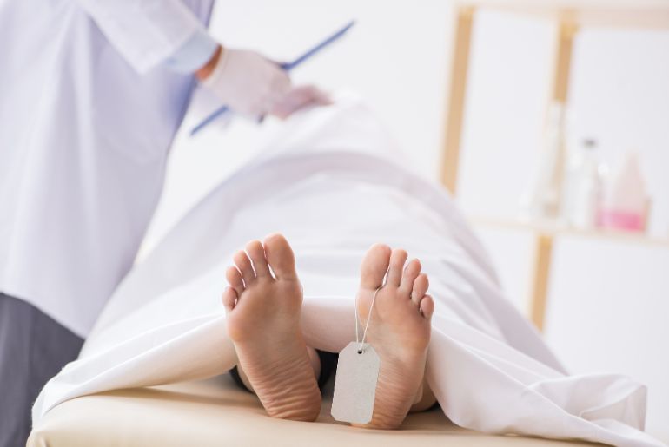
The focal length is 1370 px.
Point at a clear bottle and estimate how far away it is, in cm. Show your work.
Location: (583, 187)
Edge pixels: (579, 227), (586, 138)
Apparent size = sqrt((586 - 579)^2 + (227 - 138)^2) = 89 px
Real size ≈ 19.5 cm
Distance from the camera = focal length * real size / apparent size = 1370 * 19.5 / 89 = 300.2 cm
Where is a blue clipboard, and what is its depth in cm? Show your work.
Location: (284, 67)
Edge pixels: (190, 133), (354, 23)
Apparent size = sqrt((354 - 190)^2 + (133 - 23)^2) = 197 px
Real size ≈ 30.6 cm
Distance from the camera = focal length * real size / apparent size = 1370 * 30.6 / 197 = 212.8 cm
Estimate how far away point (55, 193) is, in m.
1.895
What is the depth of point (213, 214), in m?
1.974
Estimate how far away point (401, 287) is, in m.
1.417
